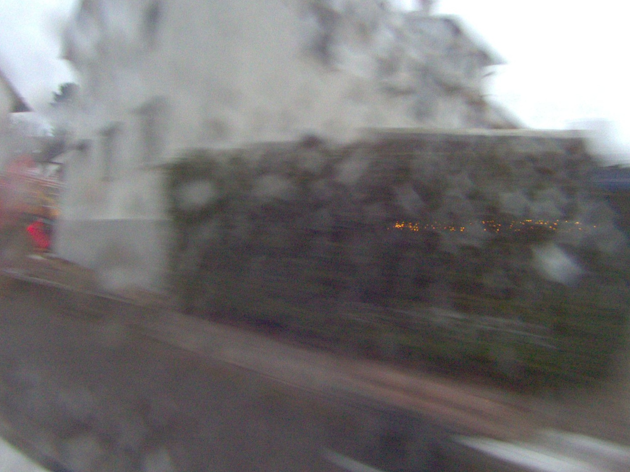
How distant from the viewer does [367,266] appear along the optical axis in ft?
13.2

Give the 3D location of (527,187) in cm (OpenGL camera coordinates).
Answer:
(182, 40, -357)

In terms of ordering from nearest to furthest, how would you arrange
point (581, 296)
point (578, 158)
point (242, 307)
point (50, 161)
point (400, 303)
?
1. point (581, 296)
2. point (578, 158)
3. point (400, 303)
4. point (242, 307)
5. point (50, 161)

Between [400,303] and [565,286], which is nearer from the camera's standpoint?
[565,286]

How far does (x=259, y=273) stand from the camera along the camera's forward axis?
15.2 ft

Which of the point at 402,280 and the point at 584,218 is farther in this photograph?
the point at 402,280

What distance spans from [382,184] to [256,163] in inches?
59.8

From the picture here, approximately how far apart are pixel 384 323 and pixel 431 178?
4.54ft

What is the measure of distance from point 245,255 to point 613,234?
3.54 meters

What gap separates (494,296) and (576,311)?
611 millimetres

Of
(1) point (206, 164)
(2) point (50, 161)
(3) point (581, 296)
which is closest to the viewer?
(3) point (581, 296)

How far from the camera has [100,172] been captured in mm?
9998

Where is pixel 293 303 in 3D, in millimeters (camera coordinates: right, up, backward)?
(-229, -699, -4382)

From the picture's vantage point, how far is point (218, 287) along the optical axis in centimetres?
482

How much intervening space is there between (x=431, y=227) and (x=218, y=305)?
250 cm

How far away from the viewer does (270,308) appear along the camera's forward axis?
4379 mm

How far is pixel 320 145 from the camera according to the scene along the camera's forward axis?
4.25 metres

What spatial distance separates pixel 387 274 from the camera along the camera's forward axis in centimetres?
421

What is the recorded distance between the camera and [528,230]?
133 inches

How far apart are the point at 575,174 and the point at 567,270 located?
826 millimetres

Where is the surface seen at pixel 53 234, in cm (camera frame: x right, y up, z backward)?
(-781, 5, -1219)

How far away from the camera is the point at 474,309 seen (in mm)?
3495

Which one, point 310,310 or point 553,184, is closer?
point 553,184
